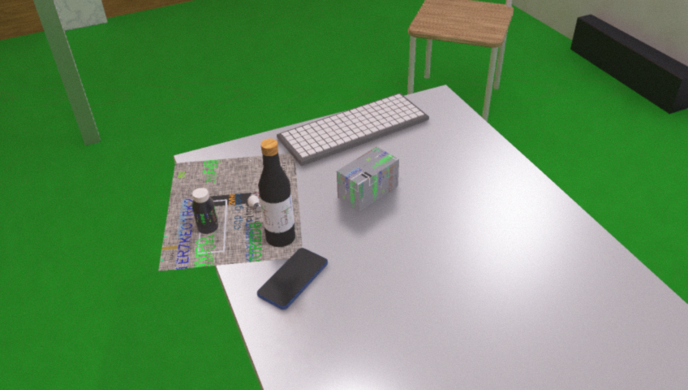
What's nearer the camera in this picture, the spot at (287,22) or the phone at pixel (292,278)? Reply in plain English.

Going with the phone at pixel (292,278).

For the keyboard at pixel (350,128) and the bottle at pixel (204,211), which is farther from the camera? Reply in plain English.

The keyboard, it's more distant.

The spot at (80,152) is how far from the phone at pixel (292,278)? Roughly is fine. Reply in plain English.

It comes to 7 ft.

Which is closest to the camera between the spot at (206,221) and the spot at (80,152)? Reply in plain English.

The closer one is the spot at (206,221).

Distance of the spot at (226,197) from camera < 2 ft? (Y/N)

N

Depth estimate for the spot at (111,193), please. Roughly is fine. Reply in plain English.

9 ft from the camera.

